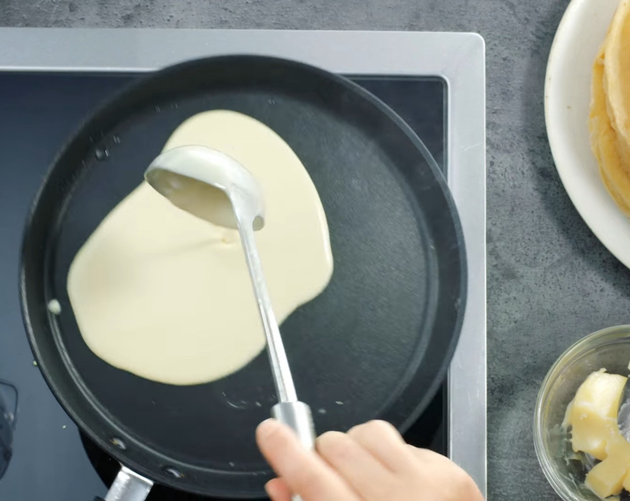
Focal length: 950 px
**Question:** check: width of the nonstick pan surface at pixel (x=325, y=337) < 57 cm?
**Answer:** Yep

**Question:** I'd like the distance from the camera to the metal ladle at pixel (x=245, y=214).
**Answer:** Looks like 57.9 cm.

